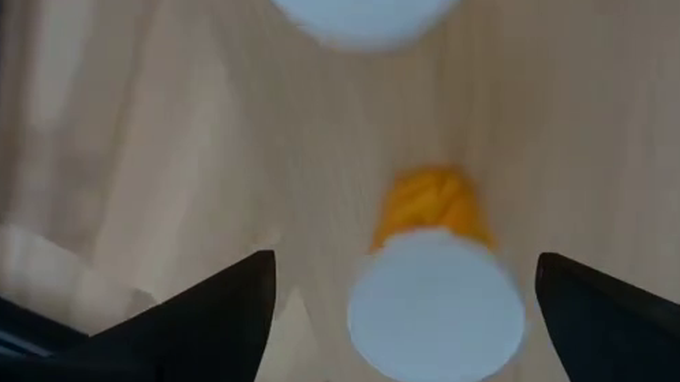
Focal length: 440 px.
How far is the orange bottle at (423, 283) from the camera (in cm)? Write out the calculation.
Physical size ≈ 4.0 cm
Opposite edges: (347, 316), (494, 254)
Size in the image = √((494 - 347)² + (316 - 254)²) = 160 px
Distance from the camera = focal length · physical size / size in the image = 440 · 4.0 / 160 = 11.0 cm
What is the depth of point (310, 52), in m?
0.15
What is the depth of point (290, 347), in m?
0.26
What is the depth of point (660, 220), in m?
0.16
